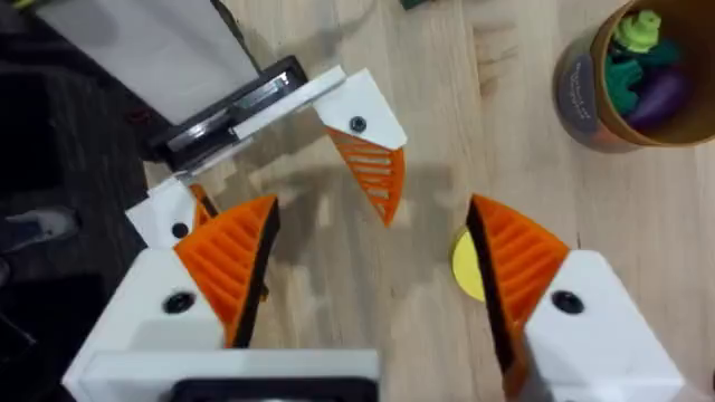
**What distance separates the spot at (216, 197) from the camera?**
43.2cm

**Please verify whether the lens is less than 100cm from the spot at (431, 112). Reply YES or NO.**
YES

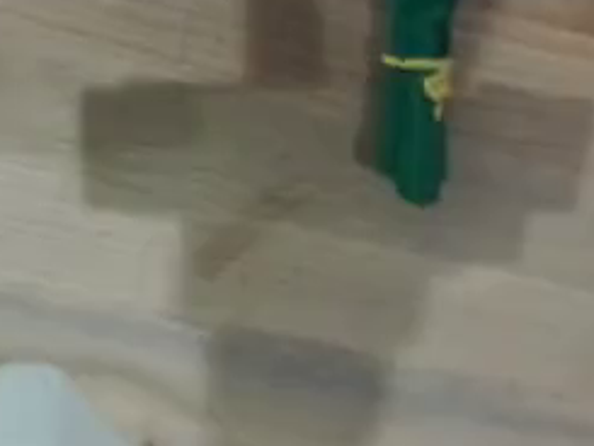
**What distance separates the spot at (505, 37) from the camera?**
33.4cm

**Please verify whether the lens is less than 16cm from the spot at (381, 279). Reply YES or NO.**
NO

